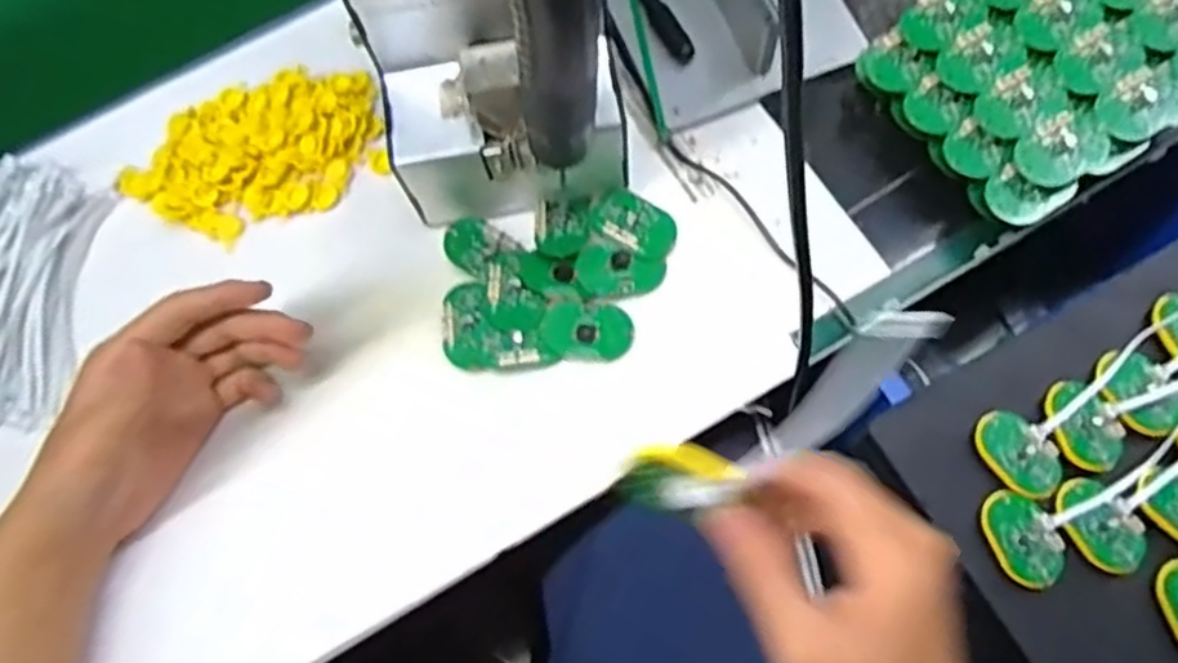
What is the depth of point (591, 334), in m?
0.454
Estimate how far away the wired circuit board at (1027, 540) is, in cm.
47.5
